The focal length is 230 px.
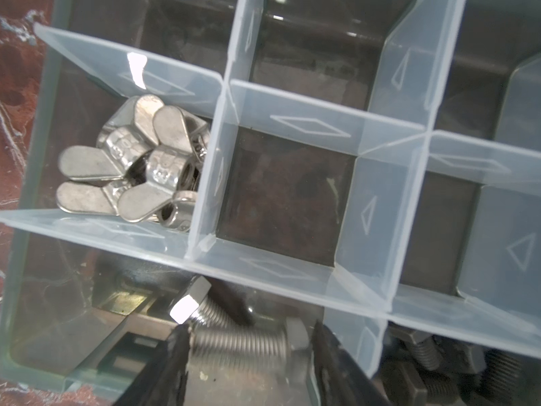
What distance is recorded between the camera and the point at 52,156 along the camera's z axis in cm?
9.1

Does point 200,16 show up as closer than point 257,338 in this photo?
No

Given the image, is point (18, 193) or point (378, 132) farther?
point (18, 193)

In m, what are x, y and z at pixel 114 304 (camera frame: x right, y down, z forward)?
(-0.097, 0.059, 0.133)

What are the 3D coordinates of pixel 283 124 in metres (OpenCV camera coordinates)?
(0.006, -0.035, 0.111)

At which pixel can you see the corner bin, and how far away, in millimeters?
(48, 309), 104 millimeters

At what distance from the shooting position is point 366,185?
0.119 metres

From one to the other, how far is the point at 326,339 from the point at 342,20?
14.8 centimetres

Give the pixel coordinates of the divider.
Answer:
(283,277)

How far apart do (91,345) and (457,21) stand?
0.659ft

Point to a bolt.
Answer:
(237, 342)

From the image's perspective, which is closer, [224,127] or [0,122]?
[224,127]

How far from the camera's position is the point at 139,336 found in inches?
4.71

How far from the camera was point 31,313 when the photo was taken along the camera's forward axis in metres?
0.095

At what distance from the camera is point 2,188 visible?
129 millimetres

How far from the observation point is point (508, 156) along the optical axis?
0.094m

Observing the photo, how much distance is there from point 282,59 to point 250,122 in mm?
45

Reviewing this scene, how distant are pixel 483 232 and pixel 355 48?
0.119 m

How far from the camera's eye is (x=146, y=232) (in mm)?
97

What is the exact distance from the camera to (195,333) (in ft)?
0.297
